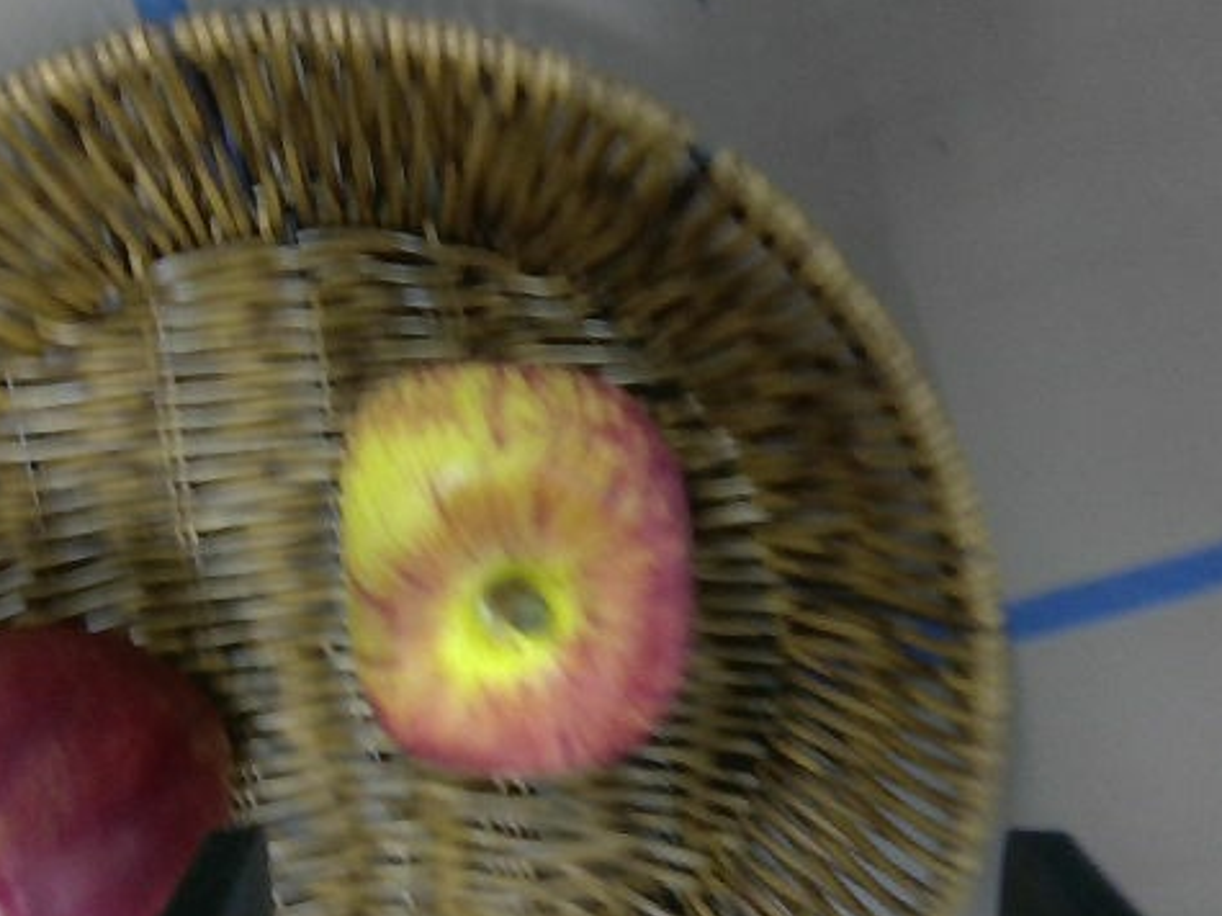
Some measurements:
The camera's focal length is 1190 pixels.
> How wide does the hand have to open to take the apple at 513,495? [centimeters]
5 centimeters
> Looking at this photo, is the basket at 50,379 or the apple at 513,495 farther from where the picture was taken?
The basket
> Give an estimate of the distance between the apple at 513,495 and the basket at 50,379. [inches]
5 inches
